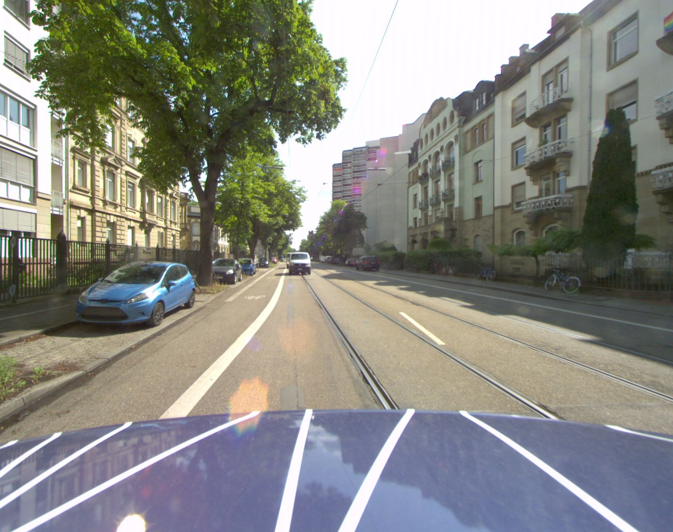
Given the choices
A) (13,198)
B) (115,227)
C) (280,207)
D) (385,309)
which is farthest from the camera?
(280,207)

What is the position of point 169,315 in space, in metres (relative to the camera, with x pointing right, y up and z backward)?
(-4.29, -1.27, -7.36)

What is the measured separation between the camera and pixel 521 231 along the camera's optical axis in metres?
25.6

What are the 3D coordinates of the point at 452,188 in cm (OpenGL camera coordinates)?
(1223, 825, -3325)

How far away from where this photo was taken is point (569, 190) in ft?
67.1

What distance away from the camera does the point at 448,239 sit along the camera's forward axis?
3263 cm

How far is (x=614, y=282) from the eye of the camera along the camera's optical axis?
13.3 meters

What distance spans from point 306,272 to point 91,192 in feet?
59.7

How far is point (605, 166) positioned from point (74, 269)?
69.4 feet

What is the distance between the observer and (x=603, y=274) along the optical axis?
43.8 feet

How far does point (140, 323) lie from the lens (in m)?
6.12

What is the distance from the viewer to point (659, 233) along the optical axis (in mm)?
15994

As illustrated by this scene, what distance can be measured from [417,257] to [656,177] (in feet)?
52.3

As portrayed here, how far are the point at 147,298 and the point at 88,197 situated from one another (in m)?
18.7

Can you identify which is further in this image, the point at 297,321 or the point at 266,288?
the point at 266,288

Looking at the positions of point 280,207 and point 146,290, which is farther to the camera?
point 280,207

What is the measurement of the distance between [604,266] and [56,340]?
58.6 ft

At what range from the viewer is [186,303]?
8.54 m

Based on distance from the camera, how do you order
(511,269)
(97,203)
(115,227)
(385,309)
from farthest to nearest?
(511,269) > (115,227) > (97,203) > (385,309)

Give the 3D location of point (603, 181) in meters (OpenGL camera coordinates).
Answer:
(10.68, 3.42, -13.17)

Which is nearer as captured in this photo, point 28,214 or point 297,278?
point 28,214

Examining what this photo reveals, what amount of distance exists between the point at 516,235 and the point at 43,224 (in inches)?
1290

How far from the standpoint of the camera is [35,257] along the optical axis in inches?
341
